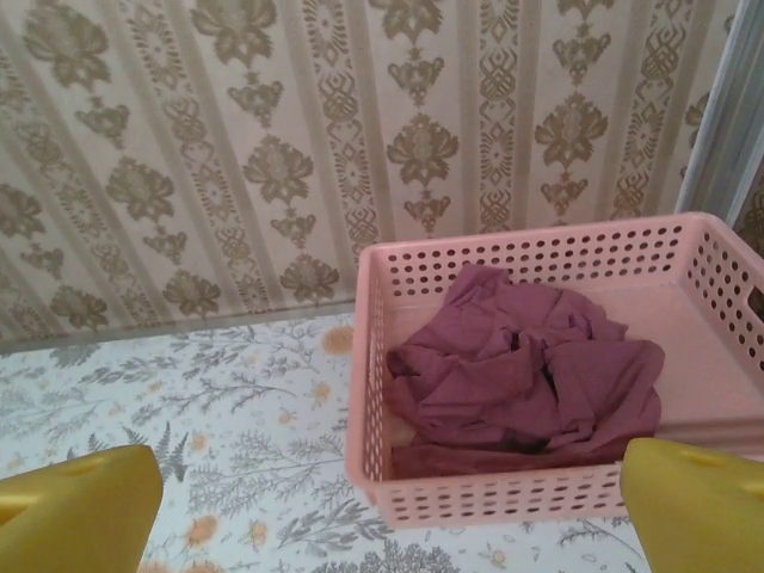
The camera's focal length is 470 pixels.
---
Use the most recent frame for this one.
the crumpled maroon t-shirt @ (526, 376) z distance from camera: 34.8 cm.
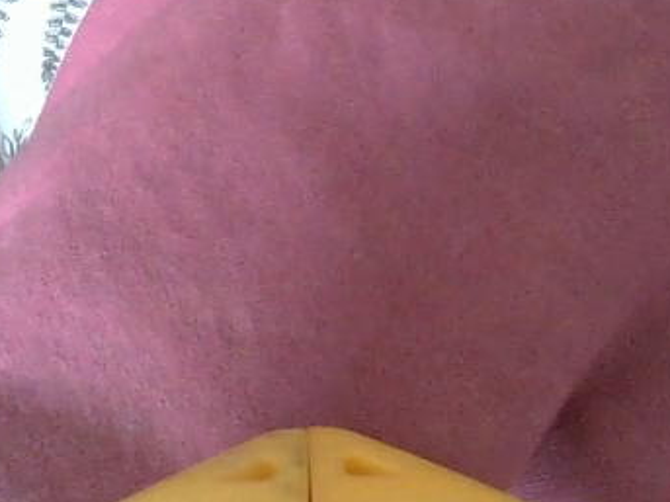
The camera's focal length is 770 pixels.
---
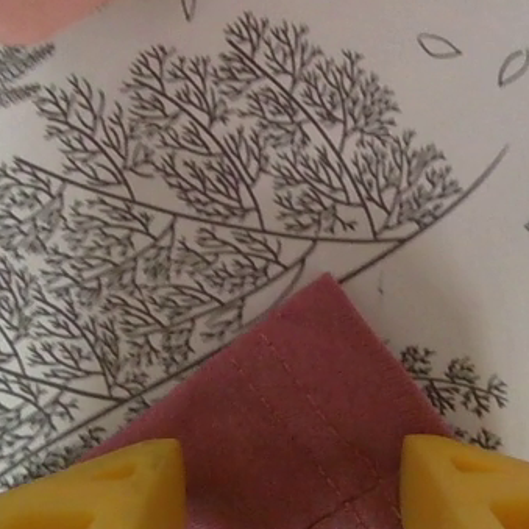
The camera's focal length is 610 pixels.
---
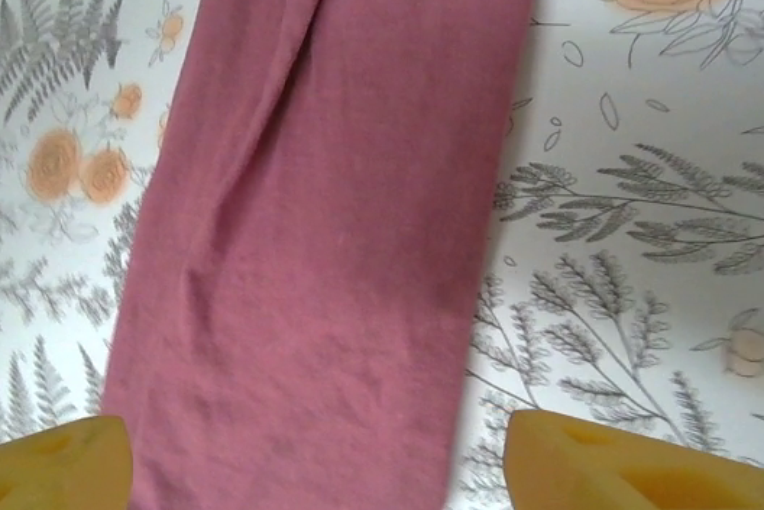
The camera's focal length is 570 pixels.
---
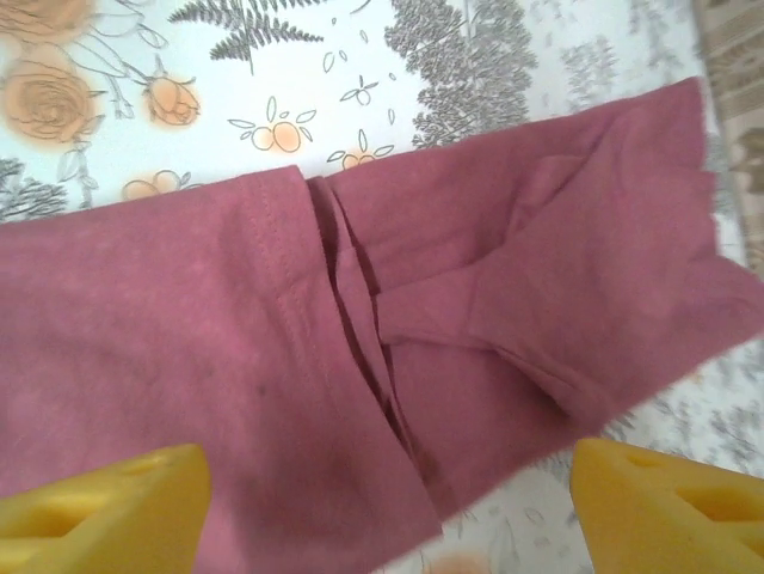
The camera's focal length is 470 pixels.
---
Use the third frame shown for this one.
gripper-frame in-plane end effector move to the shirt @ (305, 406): 0.2 cm to the right, 0.5 cm up.
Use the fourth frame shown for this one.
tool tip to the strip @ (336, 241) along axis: 11.9 cm.
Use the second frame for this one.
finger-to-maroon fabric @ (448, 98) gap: 5.2 cm.
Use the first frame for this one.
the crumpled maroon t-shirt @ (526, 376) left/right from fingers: 10.5 cm to the right.
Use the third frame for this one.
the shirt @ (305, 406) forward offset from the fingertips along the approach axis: 0.7 cm.
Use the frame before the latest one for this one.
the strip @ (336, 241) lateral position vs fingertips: 0.9 cm to the right.
